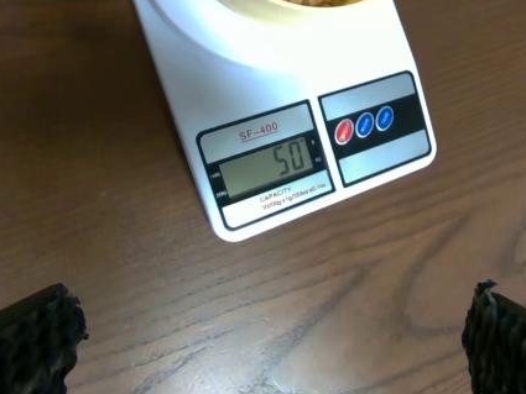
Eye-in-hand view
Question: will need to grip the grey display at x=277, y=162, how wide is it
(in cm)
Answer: 1.8 cm.

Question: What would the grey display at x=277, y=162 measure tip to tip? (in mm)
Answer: 50 mm.

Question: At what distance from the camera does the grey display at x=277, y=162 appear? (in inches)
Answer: 8.7 in.

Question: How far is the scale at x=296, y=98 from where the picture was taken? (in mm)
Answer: 225 mm.

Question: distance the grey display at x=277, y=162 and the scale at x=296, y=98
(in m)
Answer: 0.038 m.

